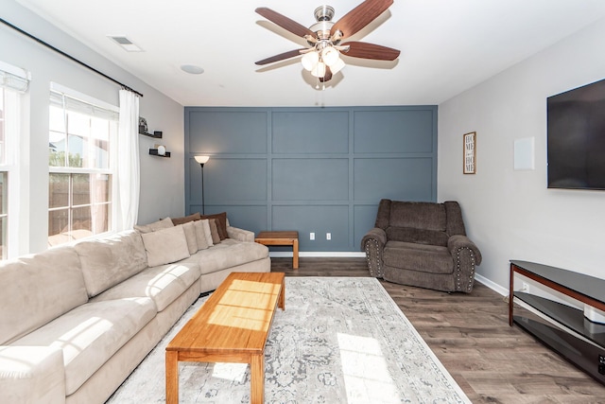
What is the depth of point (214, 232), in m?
3.955
